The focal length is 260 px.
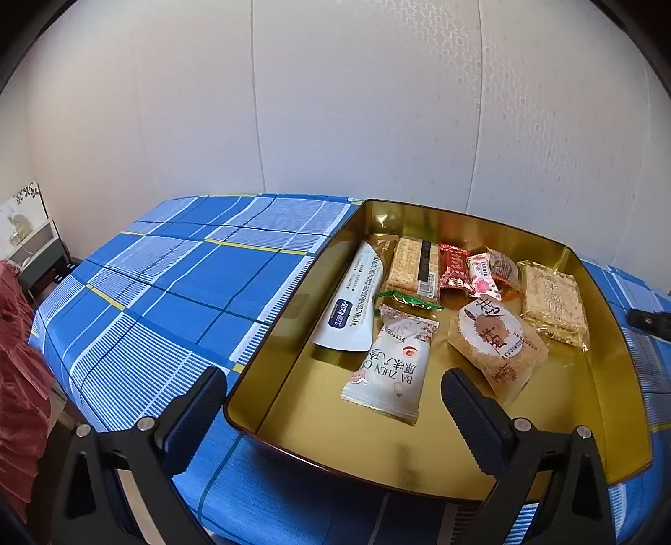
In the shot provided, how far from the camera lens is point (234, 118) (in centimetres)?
39.5

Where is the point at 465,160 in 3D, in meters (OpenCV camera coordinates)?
(0.215, -0.212, 0.339)

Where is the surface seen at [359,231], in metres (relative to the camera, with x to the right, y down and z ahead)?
(0.029, -0.067, 0.279)

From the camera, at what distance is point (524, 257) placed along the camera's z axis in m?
0.25

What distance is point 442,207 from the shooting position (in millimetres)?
402

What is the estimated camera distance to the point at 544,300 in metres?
0.18

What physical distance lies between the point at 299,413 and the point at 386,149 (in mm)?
398

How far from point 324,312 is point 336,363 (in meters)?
0.05

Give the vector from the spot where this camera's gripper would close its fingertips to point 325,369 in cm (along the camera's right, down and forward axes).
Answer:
(-0.5, 2.0, 4.5)

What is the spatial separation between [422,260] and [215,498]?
0.846ft

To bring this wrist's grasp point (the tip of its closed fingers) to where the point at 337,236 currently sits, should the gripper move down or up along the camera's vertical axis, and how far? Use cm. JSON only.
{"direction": "up", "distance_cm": 8.3}

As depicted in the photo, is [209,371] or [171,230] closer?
[209,371]

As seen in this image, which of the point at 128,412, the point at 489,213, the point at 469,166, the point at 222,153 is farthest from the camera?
the point at 222,153

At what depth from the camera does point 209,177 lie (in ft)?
1.63

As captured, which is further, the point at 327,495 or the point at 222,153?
the point at 222,153

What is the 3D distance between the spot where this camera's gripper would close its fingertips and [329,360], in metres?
0.05

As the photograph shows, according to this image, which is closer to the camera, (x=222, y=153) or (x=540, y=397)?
(x=540, y=397)

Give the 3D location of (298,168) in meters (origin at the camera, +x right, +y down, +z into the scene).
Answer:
(-0.064, -0.229, 0.439)

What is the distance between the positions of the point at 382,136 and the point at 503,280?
0.29 metres

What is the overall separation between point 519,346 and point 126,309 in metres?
0.38

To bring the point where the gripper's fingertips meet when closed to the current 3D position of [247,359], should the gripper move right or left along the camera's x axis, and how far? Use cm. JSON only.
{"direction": "left", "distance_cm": 6.4}

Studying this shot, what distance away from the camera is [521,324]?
0.16 meters

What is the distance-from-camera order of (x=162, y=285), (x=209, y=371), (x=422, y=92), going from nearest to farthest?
(x=209, y=371) < (x=162, y=285) < (x=422, y=92)

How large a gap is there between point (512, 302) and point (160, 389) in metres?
0.33

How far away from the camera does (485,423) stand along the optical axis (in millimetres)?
67

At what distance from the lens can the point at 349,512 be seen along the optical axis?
3.90 inches

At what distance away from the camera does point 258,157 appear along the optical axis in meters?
0.44
